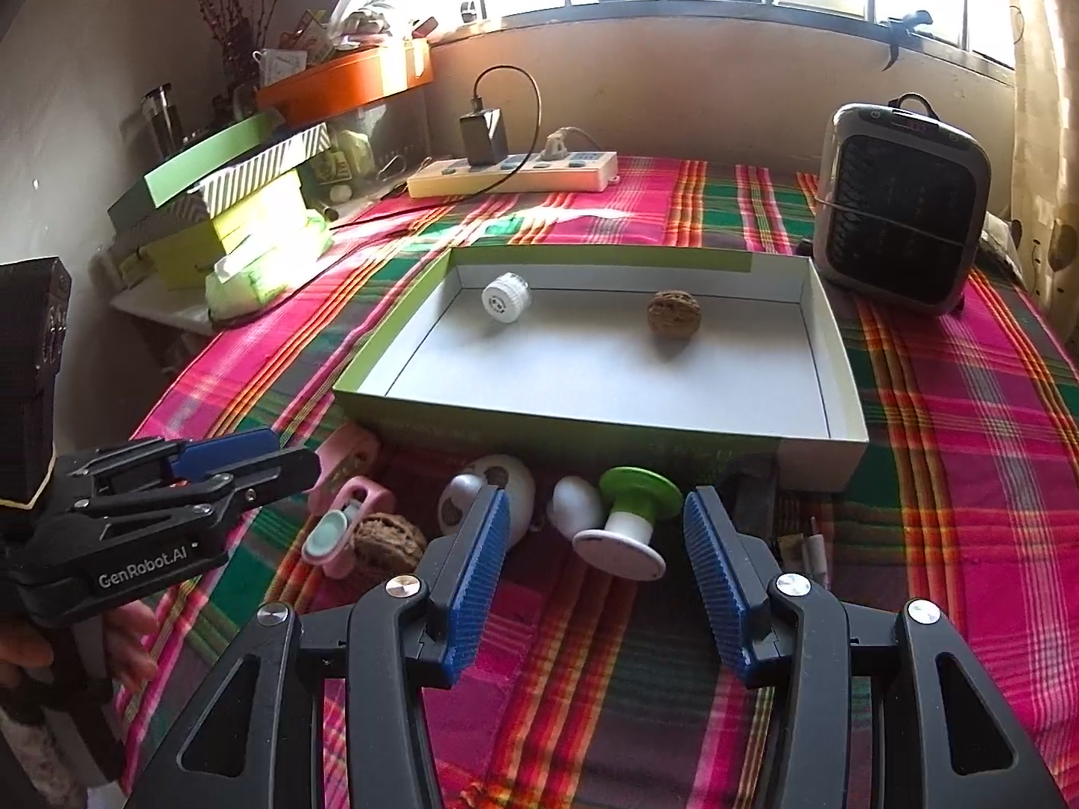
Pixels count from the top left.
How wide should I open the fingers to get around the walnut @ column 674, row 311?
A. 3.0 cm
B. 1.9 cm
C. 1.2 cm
A
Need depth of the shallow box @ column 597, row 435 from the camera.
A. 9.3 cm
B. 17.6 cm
B
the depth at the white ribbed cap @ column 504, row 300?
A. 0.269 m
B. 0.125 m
A
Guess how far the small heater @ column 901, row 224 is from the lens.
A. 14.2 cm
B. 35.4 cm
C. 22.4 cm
C
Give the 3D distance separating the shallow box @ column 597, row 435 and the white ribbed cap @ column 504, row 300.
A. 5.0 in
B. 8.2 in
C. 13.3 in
A
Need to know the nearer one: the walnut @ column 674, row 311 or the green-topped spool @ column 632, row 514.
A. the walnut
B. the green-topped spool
B
